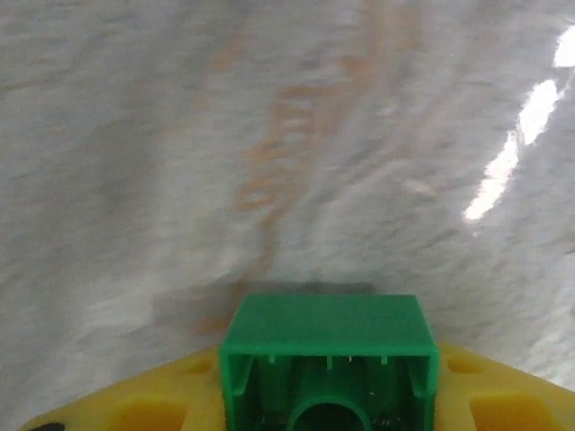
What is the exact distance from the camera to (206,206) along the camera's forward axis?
0.317 ft

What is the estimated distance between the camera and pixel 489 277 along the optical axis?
94 millimetres

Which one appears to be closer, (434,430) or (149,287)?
(434,430)

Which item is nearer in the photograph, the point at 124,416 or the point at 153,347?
the point at 124,416

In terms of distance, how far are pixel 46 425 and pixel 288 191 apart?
5.2cm

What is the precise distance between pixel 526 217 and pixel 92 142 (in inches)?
3.32

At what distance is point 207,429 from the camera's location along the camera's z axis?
70 mm

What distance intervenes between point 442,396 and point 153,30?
0.079m

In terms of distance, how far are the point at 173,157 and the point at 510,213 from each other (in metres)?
0.065

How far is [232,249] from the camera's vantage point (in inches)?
3.87

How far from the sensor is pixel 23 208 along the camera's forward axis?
3.98 inches

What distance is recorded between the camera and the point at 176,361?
0.279 feet

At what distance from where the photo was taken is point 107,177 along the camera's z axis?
3.84 inches

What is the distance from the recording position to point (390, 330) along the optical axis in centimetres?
7.8

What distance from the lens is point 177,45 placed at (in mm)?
90

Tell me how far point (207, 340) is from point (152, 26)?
62mm

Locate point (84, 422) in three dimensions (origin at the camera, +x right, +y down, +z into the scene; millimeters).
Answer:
(-27, 28, 70)

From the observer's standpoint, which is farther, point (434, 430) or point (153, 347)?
point (153, 347)

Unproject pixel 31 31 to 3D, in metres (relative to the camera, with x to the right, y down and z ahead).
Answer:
(-0.048, -0.034, 0.093)

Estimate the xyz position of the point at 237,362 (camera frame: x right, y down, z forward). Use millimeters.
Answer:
(-8, 23, 78)

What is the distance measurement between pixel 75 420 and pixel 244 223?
0.043 m
